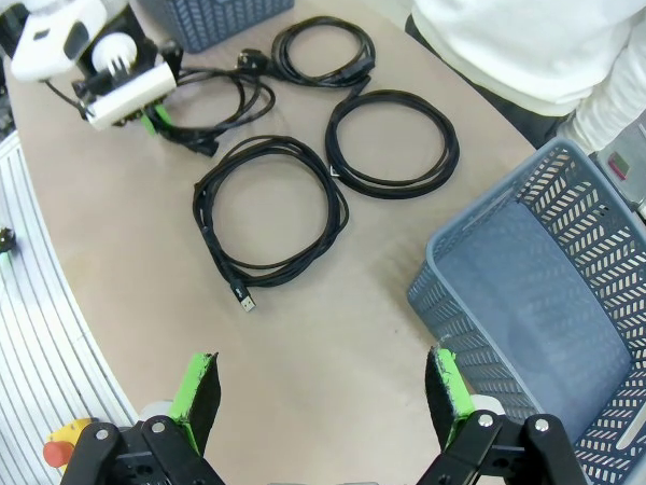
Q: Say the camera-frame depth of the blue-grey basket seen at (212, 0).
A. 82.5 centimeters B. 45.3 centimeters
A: B
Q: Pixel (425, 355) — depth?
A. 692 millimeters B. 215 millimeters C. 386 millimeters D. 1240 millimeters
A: C
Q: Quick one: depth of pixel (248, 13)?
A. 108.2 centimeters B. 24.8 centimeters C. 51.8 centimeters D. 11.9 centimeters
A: C
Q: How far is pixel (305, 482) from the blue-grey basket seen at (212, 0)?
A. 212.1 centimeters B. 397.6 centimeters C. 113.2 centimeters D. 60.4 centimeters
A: D
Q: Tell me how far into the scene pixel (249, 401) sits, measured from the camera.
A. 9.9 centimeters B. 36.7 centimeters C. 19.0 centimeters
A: B
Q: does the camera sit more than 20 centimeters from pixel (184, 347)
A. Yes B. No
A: A
